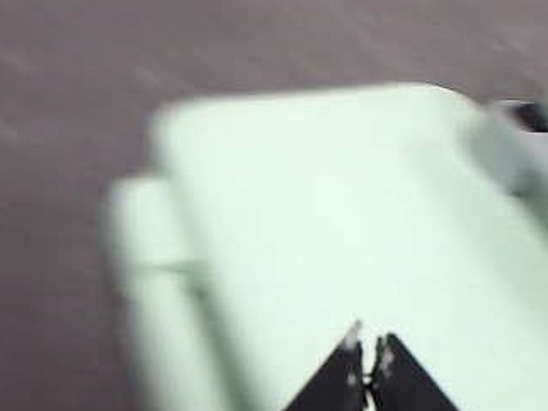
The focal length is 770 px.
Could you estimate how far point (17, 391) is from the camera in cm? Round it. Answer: 34 cm
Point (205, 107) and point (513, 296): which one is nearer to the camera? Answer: point (513, 296)
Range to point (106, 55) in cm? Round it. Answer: 53 cm
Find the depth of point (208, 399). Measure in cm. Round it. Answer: 26 cm
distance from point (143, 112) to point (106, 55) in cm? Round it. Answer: 7 cm
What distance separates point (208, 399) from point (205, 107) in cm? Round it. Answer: 14 cm
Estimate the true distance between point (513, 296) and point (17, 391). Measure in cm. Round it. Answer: 21 cm
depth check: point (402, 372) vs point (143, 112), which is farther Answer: point (143, 112)
